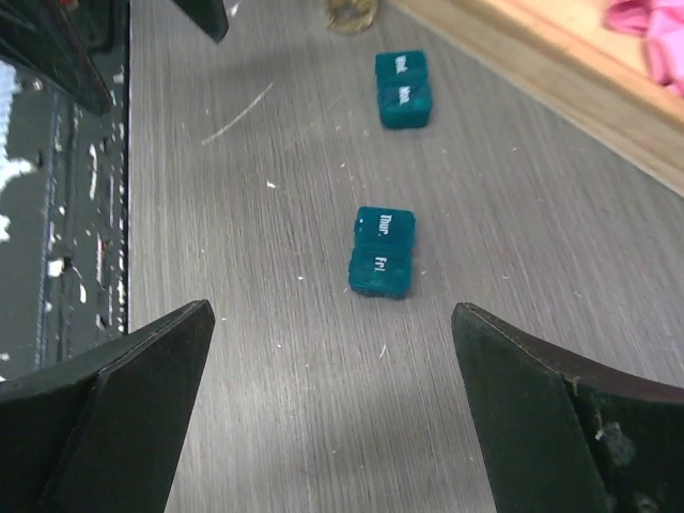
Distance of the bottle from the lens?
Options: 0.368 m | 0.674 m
0.368 m
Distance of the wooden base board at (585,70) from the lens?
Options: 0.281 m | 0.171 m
0.281 m
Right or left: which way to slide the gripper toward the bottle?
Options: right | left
right
